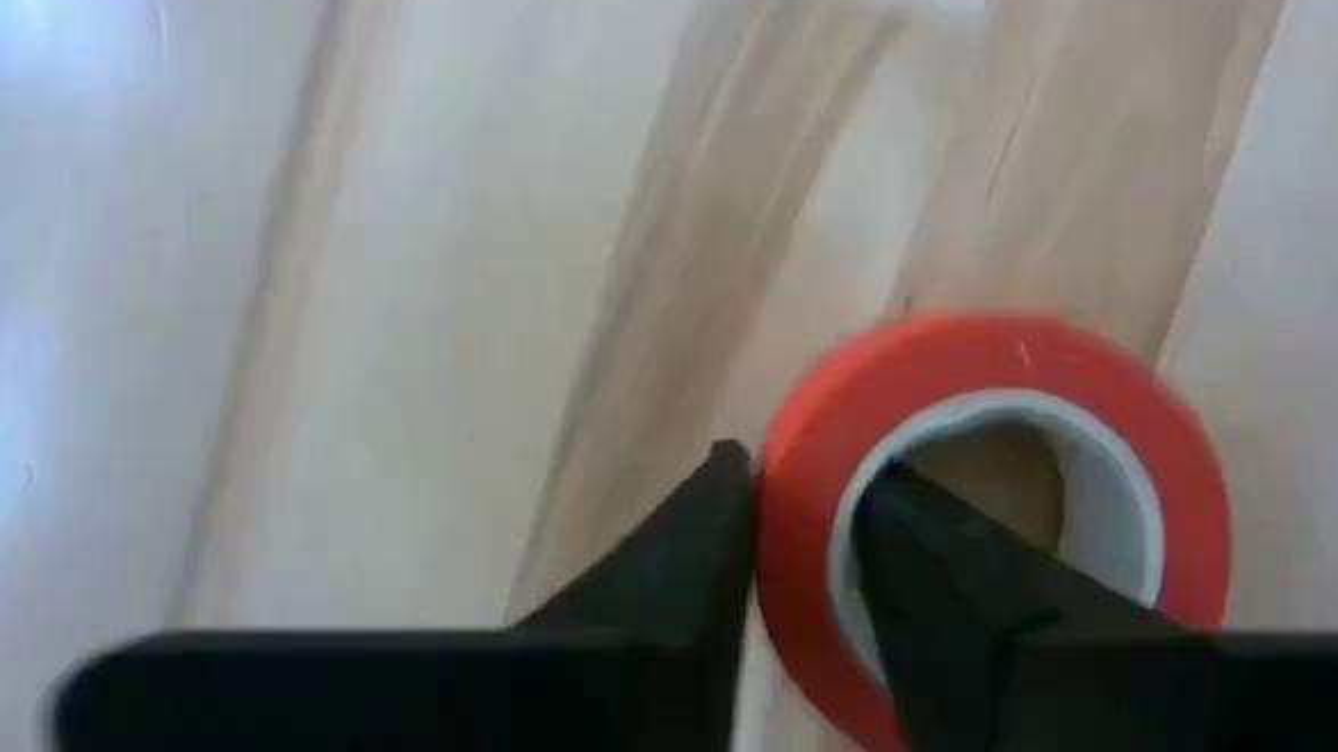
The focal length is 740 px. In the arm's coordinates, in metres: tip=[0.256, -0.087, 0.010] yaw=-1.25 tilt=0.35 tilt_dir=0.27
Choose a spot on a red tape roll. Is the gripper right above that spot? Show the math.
Red tape roll: pixel (928, 361)
Where the gripper would land: (804, 478)
Error right in the picture ≈ 0.014 m
Error up in the picture ≈ 0.017 m
Picture right, in the arm's axes = (cos(yaw), sin(yaw)) = (cos(-1.25), sin(-1.25)) = (0.315, -0.949)
Picture up, in the arm's axes = (-sin(yaw), cos(yaw)) = (0.949, 0.315)
Move = error right × picture right + error up × picture up = 0.014 × (0.315, -0.949) + 0.017 × (0.949, 0.315) = (0.021, -0.008) m
Target = tip + move = (0.256, -0.087) + (0.021, -0.008) = (0.277, -0.095) m
Length of the move = √(0.021² + (-0.008)²) = 0.022 m
Lined up (within 0.02 m)? 0.022 ≥ 0.02, so no
